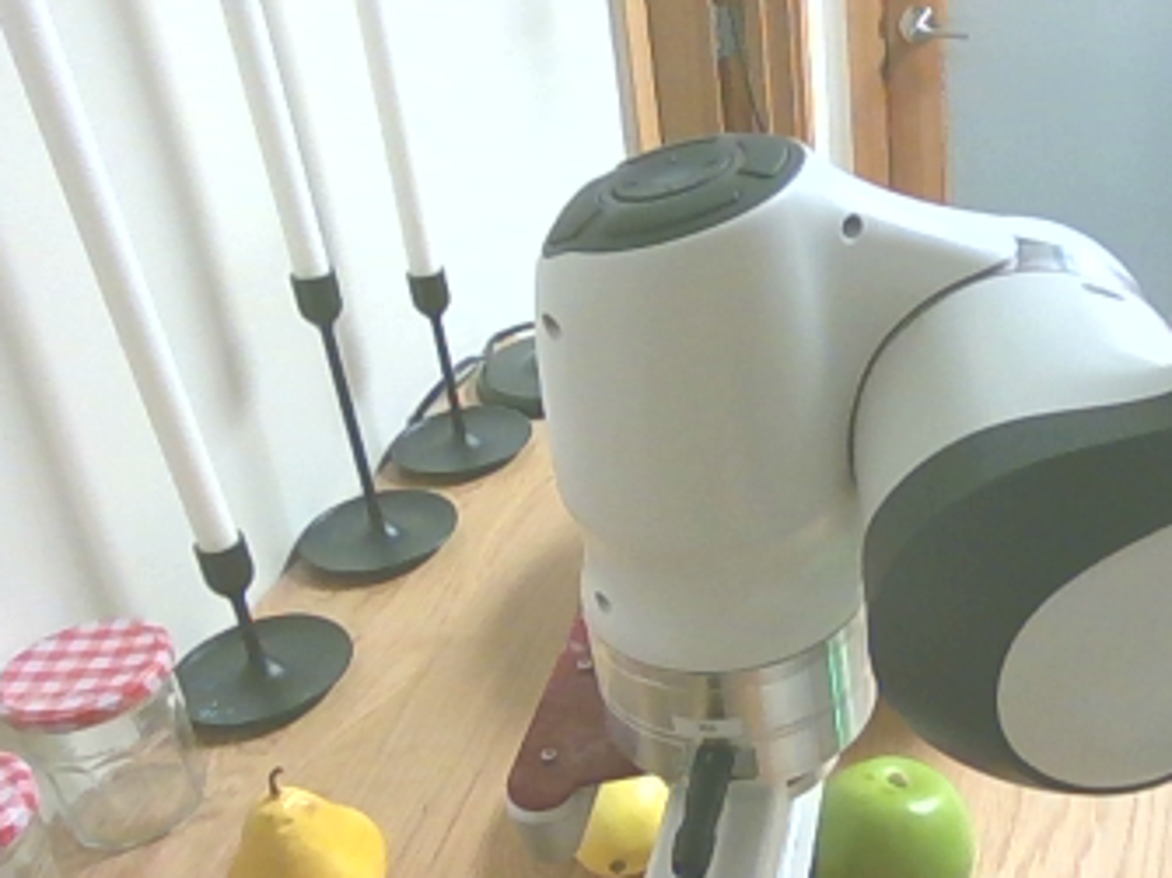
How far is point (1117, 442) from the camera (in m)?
0.282
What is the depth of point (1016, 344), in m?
0.330
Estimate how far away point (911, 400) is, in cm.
34.0
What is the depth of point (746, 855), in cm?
39.3
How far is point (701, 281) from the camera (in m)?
0.334
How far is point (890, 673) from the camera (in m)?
0.315
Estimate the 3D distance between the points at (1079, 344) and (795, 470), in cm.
8.1
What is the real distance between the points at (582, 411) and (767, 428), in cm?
4.8
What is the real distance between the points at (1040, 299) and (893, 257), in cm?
3.9
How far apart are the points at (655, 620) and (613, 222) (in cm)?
11.2
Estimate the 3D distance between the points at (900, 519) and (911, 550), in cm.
1.4
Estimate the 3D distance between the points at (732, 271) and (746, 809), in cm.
16.5
